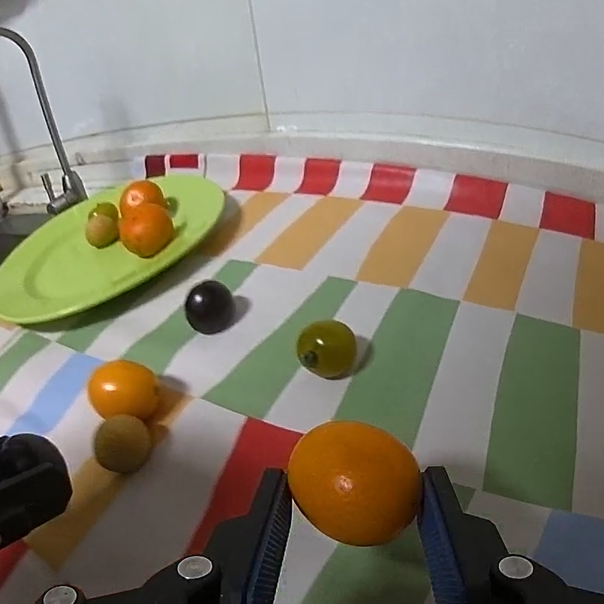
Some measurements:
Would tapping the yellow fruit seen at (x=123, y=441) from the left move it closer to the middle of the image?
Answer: yes
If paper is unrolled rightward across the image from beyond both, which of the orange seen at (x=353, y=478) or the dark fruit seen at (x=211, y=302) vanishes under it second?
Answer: the orange
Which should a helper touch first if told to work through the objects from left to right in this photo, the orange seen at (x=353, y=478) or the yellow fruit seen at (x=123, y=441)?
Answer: the yellow fruit
